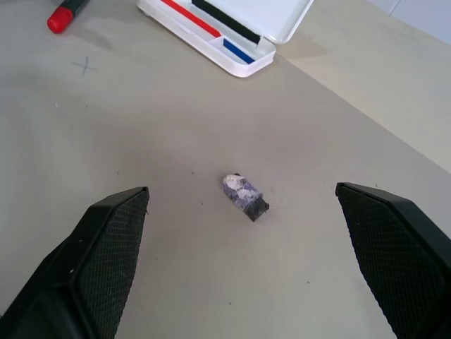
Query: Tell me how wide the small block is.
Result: 0.021 metres.
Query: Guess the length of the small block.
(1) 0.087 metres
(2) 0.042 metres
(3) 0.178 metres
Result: 2
